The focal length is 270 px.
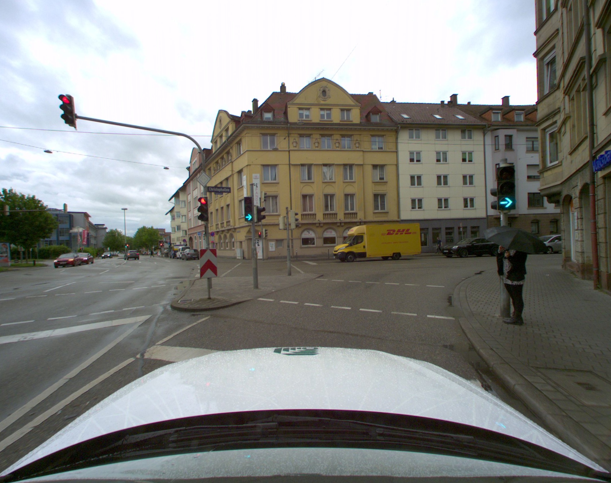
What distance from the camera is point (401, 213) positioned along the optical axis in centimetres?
3060

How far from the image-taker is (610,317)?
5.22 metres

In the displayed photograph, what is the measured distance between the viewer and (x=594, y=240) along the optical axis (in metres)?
8.02

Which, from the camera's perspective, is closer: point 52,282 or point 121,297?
point 121,297

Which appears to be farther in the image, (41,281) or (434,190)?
(434,190)

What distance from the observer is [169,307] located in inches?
261

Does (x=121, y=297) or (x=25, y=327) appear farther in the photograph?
(x=121, y=297)

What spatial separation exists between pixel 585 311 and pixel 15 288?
18.5 metres

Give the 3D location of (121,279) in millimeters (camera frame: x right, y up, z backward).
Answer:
(-8960, -1831, -12758)

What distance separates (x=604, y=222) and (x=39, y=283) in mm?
21269

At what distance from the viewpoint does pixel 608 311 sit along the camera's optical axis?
18.5 ft

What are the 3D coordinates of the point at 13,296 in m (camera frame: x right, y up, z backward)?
(-9.96, -1.84, -8.77)

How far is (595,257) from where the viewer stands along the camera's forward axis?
26.3 ft

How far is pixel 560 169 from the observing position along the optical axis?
12256 mm

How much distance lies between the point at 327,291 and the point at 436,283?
4.15 m

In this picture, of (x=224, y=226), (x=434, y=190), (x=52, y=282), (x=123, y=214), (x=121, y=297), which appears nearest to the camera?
(x=121, y=297)

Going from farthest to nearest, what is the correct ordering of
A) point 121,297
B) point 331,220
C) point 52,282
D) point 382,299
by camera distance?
point 331,220 > point 52,282 > point 121,297 > point 382,299

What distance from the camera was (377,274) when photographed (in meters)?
12.7

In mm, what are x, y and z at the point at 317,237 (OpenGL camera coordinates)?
(1205, 464, -29025)

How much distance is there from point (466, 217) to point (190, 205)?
44.3 metres

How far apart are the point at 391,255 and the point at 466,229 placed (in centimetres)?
1576

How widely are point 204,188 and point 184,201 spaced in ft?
171

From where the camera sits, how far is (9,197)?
34.4 metres
